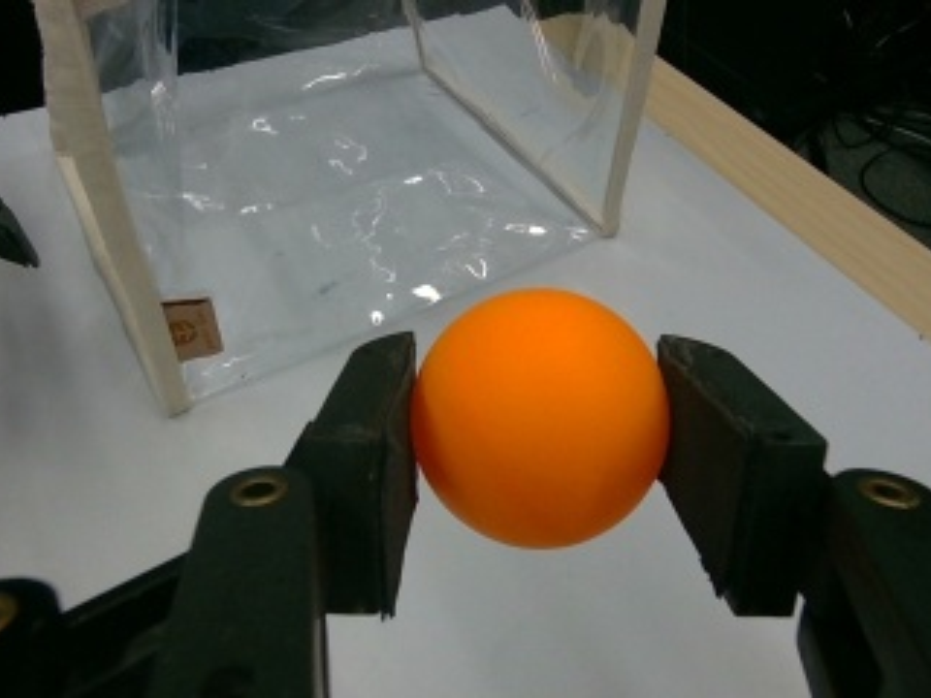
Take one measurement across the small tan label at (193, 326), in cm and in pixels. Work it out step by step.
Real span ≈ 1.8 cm
Opposite edges: (169, 332), (217, 321)
Span in the image = √((217 − 169)² + (332 − 321)²) = 49 px
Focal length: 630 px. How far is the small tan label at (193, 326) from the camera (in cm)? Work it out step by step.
Depth = focal length × real span ÷ span in the image = 630 × 1.8 ÷ 49 = 23.1 cm
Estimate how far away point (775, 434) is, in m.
0.070
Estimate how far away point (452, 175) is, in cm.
38.4
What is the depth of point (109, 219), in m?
0.203
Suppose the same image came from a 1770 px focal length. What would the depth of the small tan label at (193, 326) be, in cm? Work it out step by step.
Depth = focal length × real span ÷ span in the image = 1770 × 1.8 ÷ 49 = 65.0 cm
